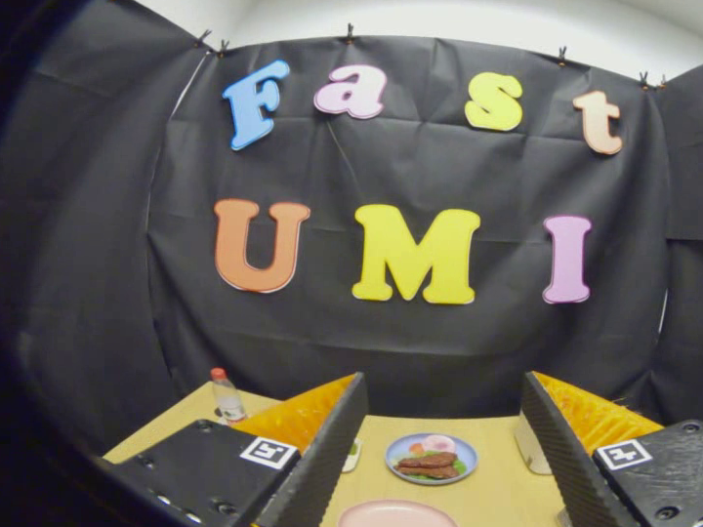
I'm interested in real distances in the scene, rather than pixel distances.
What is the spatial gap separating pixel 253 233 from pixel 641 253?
124.1 cm

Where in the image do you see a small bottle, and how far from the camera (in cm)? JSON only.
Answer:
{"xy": [227, 396], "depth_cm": 59.5}

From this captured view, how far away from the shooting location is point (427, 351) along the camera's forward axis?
33.52 inches

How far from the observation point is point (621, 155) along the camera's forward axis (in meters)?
0.70

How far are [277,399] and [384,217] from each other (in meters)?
0.75

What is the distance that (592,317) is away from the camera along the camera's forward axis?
761mm

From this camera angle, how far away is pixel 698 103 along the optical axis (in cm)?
39.8

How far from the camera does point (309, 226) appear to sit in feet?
2.94

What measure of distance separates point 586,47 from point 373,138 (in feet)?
3.35

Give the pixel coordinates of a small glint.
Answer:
(567,523)

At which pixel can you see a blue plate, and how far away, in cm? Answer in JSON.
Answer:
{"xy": [432, 458], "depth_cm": 54.5}

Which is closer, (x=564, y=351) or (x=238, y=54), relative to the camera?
(x=564, y=351)

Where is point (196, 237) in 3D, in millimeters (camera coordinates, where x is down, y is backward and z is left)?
(-81, -955, 532)

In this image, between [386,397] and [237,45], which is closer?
[386,397]

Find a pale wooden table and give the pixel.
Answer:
(497,497)

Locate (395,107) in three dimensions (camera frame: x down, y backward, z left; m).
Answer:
(-0.535, -0.839, -0.102)

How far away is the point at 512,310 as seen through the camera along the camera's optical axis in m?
0.81

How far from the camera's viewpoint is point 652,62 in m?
0.60

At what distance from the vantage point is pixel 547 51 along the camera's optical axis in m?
0.74

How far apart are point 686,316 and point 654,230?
0.37m

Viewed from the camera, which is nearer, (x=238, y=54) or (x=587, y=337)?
(x=587, y=337)
